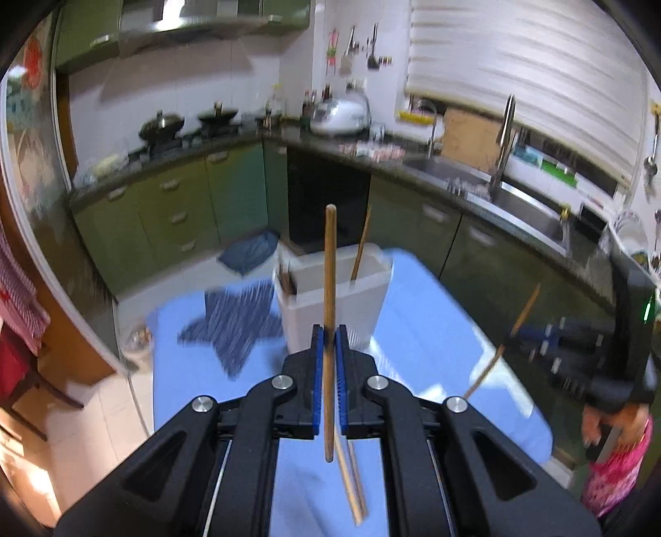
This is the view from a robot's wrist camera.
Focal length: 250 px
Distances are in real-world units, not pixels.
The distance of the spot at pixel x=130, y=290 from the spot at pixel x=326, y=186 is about 56.7 inches.
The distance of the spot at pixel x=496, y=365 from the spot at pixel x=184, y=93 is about 86.8 inches.
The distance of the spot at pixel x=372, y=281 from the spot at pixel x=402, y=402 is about 9.3 inches.
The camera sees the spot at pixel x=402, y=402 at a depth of 2.7 inches.
